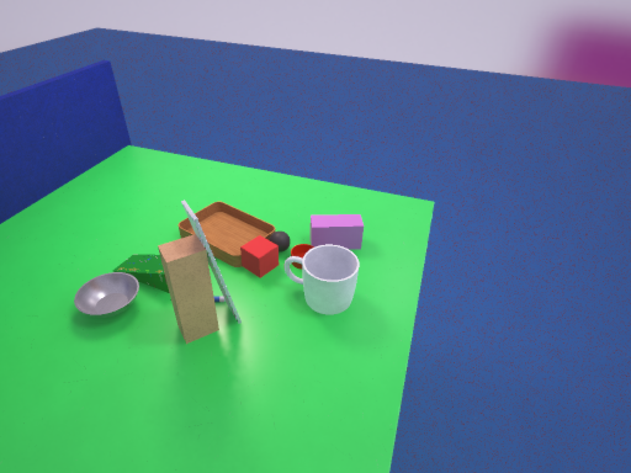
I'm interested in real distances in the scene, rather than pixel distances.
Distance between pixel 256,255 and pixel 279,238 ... 7.7 centimetres
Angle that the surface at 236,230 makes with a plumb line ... 90°
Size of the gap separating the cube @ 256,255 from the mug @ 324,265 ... 4.5 centimetres
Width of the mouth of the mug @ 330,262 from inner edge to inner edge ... 8.9 centimetres
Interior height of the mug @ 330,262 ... 7.6 centimetres
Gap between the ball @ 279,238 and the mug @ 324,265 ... 8.1 centimetres
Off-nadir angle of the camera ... 53°
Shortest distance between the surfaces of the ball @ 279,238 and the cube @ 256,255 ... 1.6 centimetres
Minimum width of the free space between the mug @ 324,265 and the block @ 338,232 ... 8.7 centimetres
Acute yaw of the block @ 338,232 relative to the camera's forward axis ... 84°
